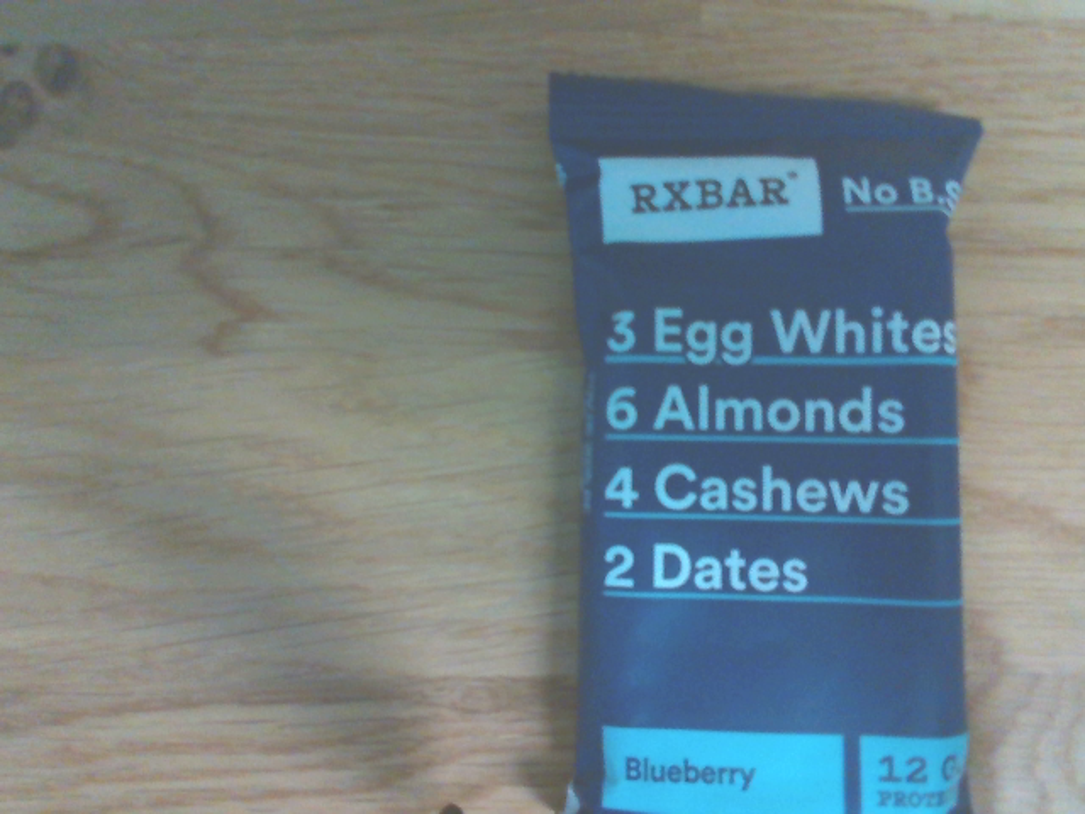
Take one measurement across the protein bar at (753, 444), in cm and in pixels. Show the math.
Physical span ≈ 5.9 cm
Endpoints: (584, 444), (958, 444)
Apparent span = 958 - 584 = 374 px
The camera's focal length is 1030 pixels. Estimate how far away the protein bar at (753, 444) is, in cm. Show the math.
Distance = focal length * physical span / apparent span = 1030 * 5.9 / 374 = 16.2 cm
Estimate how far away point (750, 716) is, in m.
0.16
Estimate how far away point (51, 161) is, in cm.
18.0
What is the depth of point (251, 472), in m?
0.18
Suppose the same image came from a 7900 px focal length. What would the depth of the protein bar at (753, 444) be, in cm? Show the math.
Distance = focal length * physical span / apparent span = 7900 * 5.9 / 374 = 124.6 cm
